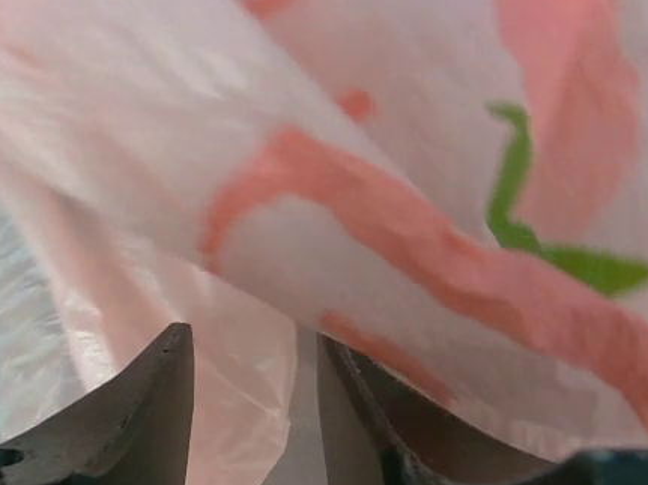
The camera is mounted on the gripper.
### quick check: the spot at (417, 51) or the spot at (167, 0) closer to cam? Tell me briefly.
Should be the spot at (167, 0).

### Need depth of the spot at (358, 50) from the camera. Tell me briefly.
Roughly 16.5 centimetres from the viewpoint.

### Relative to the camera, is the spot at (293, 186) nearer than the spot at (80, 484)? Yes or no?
no

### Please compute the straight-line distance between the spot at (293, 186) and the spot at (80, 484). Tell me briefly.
Somewhere around 9.3 centimetres.

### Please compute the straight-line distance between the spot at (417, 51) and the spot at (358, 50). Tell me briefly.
Best guess: 1.5 centimetres.

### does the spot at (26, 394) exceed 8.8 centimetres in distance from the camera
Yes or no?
yes

